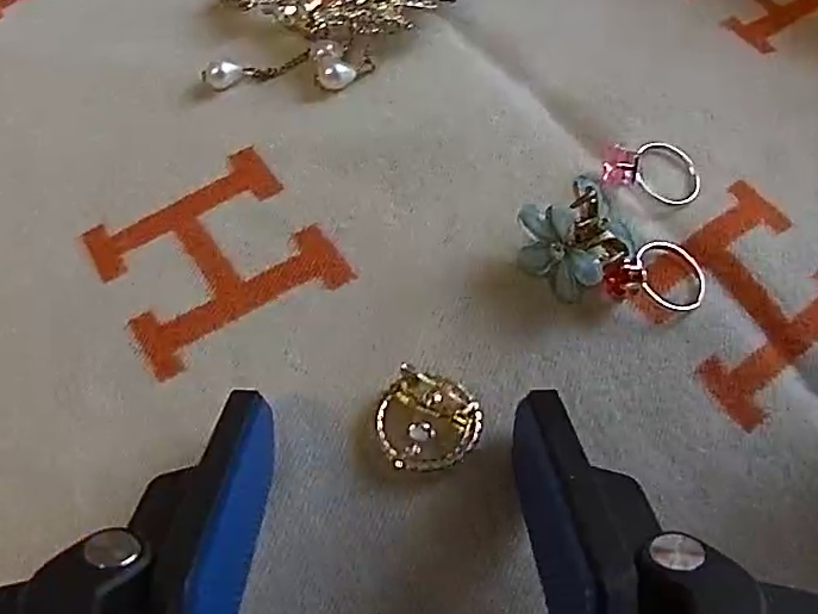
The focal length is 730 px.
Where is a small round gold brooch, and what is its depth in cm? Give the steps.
Position in the image: (426, 434)
Opposite edges: (377, 409), (477, 442)
Span in the image = √((477 − 377)² + (442 − 409)²) = 105 px
True span ≈ 1.9 cm
Depth = focal length × true span ÷ span in the image = 730 × 1.9 ÷ 105 = 13.2 cm
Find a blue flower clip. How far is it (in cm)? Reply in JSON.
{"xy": [561, 240], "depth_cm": 13.9}
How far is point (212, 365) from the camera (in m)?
0.140
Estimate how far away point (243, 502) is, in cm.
9.7
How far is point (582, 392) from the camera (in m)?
0.131
